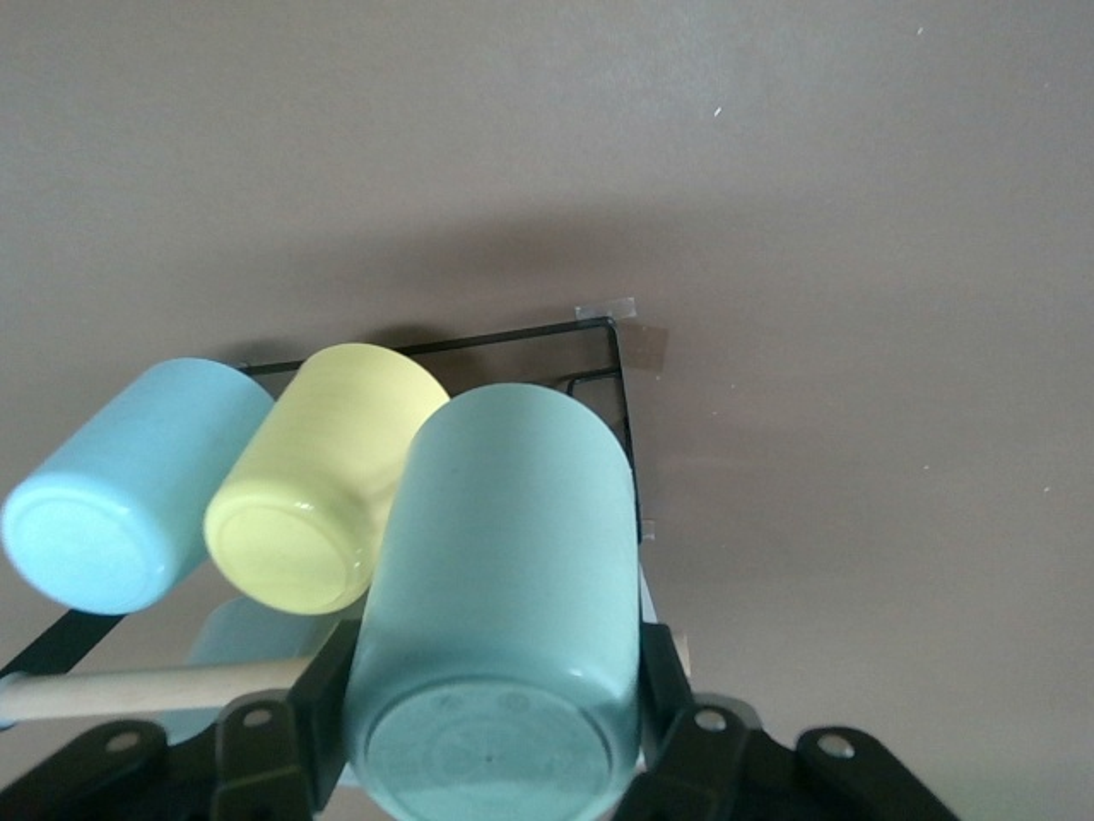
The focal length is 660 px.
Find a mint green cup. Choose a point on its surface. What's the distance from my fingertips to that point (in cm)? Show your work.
Where the fingertips would meet: at (507, 654), depth ≈ 16.4 cm
Mint green cup: at (498, 597), depth ≈ 12.2 cm
Ahead = object depth - fingertip depth = 12.2 - 16.4 = -4.2 cm
Right of the fingertips ≈ 0.1 cm
Down from the fingertips ≈ -2.6 cm
Distance = √(ahead² + right² + down²) = √((-4.2)² + 0.1² + (-2.6)²) = 4.9 cm
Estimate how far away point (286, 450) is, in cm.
21.5
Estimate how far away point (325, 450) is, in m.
0.217
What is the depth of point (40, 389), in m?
0.374
